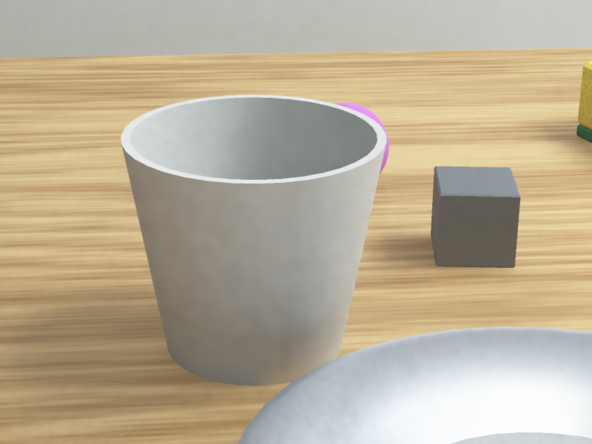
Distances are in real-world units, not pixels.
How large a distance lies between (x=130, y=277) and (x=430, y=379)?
5.84 inches

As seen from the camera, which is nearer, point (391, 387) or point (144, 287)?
point (391, 387)

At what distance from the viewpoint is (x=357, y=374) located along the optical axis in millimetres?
421

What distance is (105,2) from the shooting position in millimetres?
896

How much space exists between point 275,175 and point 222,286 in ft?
0.243

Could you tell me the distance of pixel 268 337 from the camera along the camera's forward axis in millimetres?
438

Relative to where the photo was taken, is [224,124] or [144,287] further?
[144,287]

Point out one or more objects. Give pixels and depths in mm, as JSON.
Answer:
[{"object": "cube", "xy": [474, 217], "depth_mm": 527}]

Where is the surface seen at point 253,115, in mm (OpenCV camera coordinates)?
(-15, -38, 485)

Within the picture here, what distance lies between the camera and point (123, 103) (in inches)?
28.50

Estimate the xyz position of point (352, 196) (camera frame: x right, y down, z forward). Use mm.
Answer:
(18, -8, 425)

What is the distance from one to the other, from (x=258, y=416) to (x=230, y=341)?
0.051 m

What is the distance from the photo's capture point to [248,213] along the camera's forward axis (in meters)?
0.412

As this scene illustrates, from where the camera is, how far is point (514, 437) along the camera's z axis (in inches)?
16.26

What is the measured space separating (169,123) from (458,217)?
0.126 metres

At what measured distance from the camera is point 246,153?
488 millimetres

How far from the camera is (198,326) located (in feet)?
1.447

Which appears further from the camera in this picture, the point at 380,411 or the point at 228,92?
the point at 228,92
